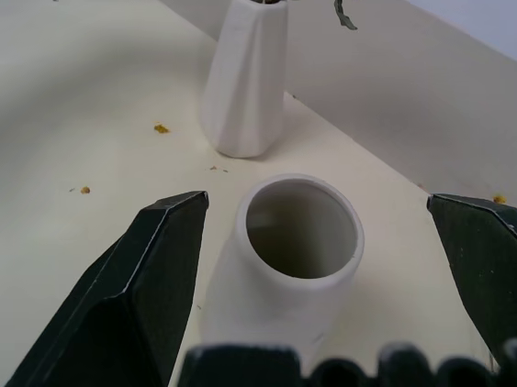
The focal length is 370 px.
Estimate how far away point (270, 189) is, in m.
0.166
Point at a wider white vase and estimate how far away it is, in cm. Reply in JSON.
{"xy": [241, 103], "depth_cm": 30.2}
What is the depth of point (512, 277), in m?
0.069
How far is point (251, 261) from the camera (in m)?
0.147
